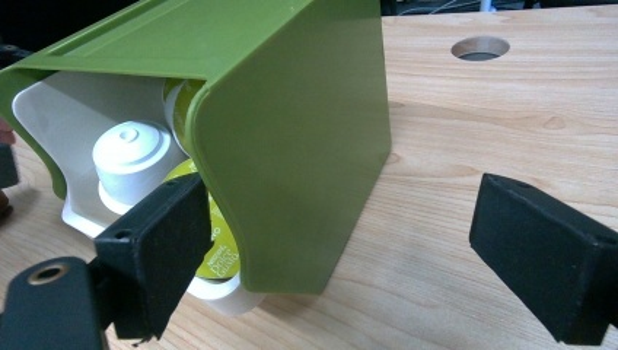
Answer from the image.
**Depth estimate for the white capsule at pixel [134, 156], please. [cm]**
15.3

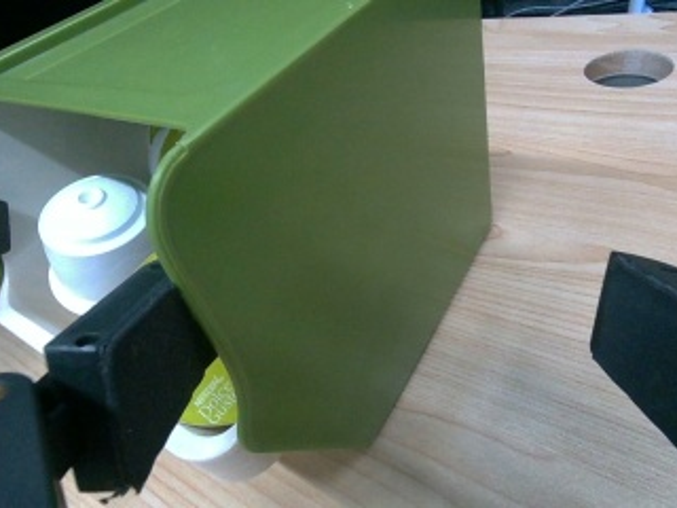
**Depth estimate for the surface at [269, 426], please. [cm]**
10.4

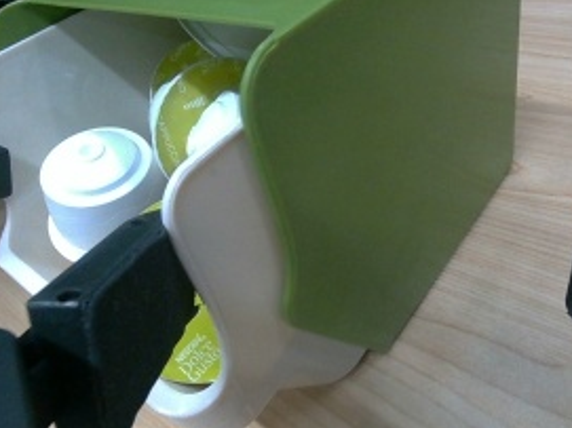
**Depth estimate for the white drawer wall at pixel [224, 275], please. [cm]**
9.1

